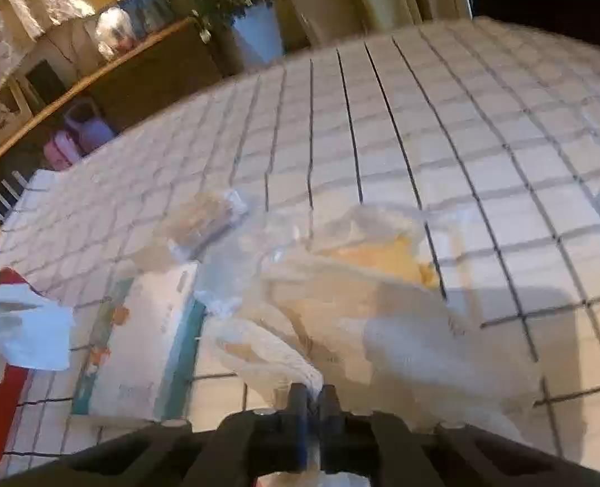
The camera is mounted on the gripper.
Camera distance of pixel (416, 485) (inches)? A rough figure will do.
2 in.

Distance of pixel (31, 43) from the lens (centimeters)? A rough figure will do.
146 cm.

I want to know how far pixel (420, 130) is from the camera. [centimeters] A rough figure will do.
33 cm.

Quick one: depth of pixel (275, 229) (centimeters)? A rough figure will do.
30 cm.

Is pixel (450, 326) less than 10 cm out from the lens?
No.

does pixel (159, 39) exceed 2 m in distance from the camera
No.

